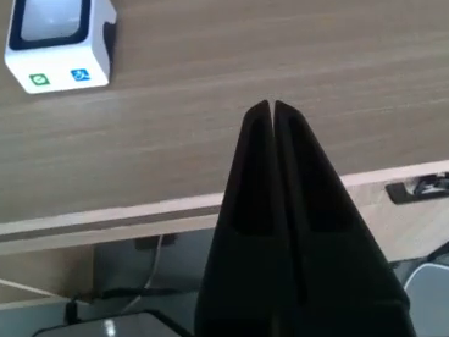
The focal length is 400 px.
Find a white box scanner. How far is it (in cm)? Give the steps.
Location: (62, 18)
Endpoints: (7, 40), (115, 27)
Apparent size = sqrt((115 - 7)^2 + (40 - 27)^2) = 109 px
Actual size ≈ 10.7 cm
Depth = focal length * actual size / apparent size = 400 * 10.7 / 109 = 39.3 cm
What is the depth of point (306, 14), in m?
0.444
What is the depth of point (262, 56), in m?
0.418
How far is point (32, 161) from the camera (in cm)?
37.5
